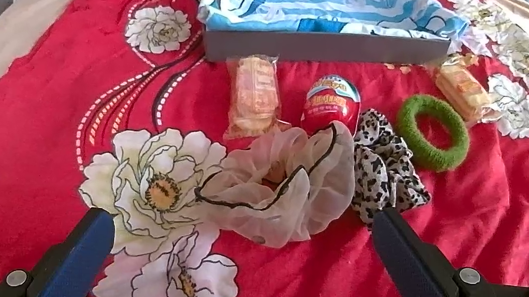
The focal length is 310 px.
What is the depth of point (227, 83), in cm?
31.2
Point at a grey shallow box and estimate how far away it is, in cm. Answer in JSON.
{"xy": [326, 46], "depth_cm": 32.2}
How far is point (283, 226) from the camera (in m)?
0.172
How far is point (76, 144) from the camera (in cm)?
22.8
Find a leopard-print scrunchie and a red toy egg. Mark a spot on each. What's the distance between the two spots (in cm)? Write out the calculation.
Leopard-print scrunchie: at (386, 174), depth ≈ 18.8 cm
Red toy egg: at (331, 101), depth ≈ 24.3 cm
Gap in the image plane ≈ 5.6 cm
Depth gap = 24.3 − 18.8 = 5.5 cm
Total distance = √(gap in the image plane² + depth gap²) = √(5.6² + 5.5²) = 7.8 cm
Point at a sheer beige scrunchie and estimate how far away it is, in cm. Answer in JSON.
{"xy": [286, 184], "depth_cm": 17.8}
